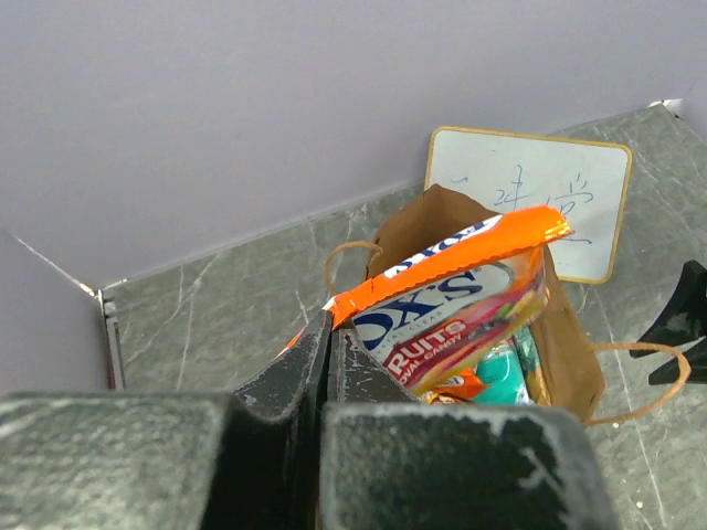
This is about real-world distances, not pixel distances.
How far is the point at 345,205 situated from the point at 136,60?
40.4 centimetres

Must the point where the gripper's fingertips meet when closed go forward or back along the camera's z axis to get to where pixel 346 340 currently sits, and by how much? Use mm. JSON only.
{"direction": "back", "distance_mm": 38}

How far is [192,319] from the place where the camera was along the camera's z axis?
675 millimetres

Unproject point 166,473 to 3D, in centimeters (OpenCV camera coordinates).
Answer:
(-1.4, 1.5, 3.2)

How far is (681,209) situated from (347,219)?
1.915 feet

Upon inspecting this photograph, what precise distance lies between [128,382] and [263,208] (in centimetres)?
33.2

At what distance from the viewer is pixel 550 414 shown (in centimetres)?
3.5

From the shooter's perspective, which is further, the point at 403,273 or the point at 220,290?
the point at 220,290

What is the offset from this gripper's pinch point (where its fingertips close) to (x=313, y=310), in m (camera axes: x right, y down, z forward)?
(-0.062, 0.048, 0.527)

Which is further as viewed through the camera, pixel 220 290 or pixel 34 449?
pixel 220 290

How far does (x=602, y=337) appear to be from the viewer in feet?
2.11

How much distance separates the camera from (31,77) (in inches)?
16.38

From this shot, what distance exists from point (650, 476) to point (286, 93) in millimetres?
677

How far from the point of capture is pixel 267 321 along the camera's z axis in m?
0.67

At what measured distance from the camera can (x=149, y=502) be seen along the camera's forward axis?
0.100 ft

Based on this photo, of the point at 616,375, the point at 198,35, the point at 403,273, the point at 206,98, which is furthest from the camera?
the point at 616,375

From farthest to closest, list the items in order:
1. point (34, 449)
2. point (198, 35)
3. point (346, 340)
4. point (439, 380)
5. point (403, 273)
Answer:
point (198, 35)
point (439, 380)
point (403, 273)
point (346, 340)
point (34, 449)

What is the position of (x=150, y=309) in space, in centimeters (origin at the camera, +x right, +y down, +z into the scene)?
(-32.1, 6.7, 68.6)

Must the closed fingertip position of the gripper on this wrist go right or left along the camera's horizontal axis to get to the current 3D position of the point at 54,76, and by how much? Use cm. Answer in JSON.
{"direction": "left", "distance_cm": 29.6}

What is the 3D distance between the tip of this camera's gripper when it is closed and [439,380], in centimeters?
5.7

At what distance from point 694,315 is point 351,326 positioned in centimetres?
48.6

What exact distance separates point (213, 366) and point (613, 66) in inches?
32.50

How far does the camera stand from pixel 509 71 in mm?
656

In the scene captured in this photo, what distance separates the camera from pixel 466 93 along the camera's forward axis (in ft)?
2.17

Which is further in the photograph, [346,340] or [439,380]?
[439,380]

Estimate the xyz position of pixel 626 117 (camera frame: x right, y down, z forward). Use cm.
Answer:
(54.8, -30.0, 85.4)

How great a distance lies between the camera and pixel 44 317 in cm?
55.5
